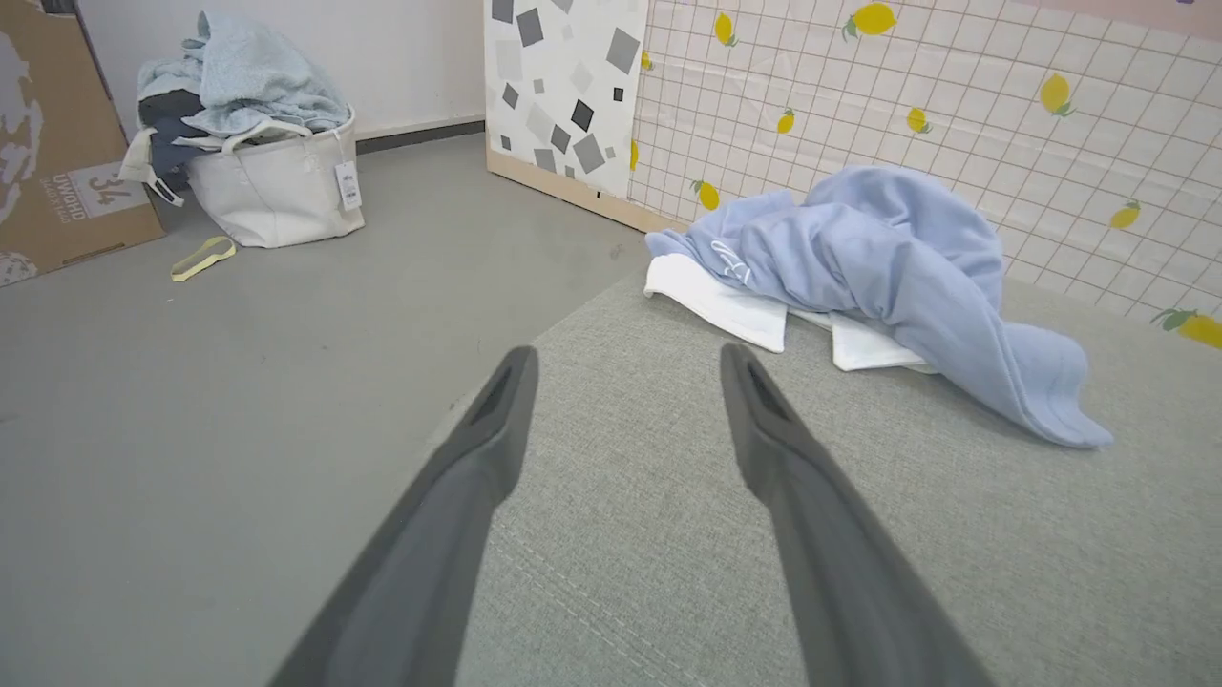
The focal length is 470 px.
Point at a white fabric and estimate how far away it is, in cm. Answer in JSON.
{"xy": [264, 184], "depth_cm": 94.9}
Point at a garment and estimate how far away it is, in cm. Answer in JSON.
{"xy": [884, 249], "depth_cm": 27.0}
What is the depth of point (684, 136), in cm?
105.4
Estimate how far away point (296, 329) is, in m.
0.841
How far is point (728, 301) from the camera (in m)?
0.331
